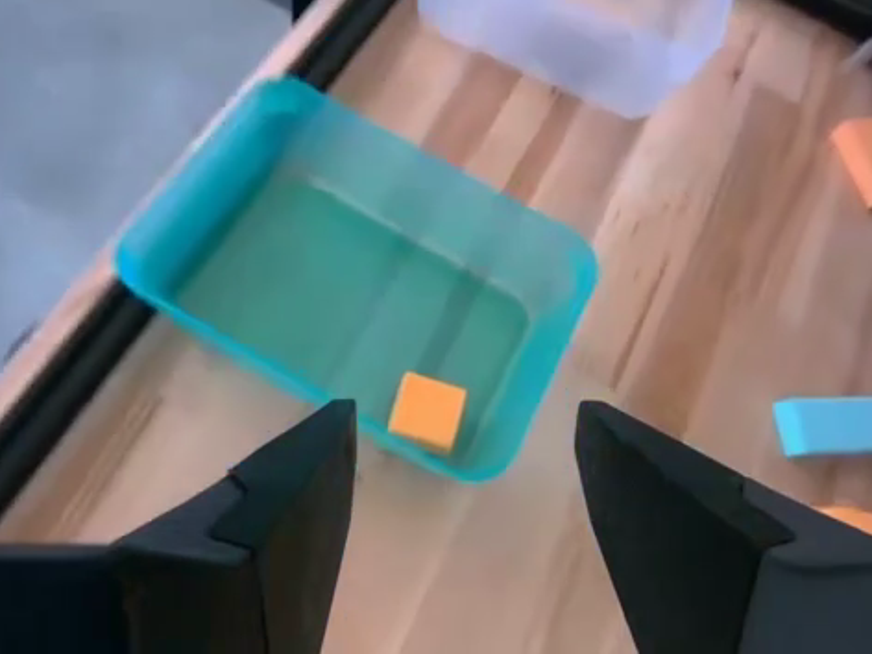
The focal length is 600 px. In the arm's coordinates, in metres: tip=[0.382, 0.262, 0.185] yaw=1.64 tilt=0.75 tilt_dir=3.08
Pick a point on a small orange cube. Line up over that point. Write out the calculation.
Small orange cube: pixel (427, 412)
Going straight down, the gripper lands at: (399, 520)
Offset right in the picture ≈ 0.010 m
Offset up in the picture ≈ 0.044 m
Picture right, in the arm's axes = (cos(yaw), sin(yaw)) = (cos(1.64), sin(1.64)) = (-0.069, 0.998)
Picture up, in the arm's axes = (-sin(yaw), cos(yaw)) = (-0.998, -0.069)
Move = offset right × picture right + offset up × picture up = 0.010 × (-0.069, 0.998) + 0.044 × (-0.998, -0.069) = (-0.045, 0.007) m
New position = tip + move = (0.382, 0.262) + (-0.045, 0.007) = (0.337, 0.269) m
Distance to move = √((-0.045)² + 0.007²) = 0.046 m
Lined up already (within 0.02 m)? 0.046 ≥ 0.02, so no
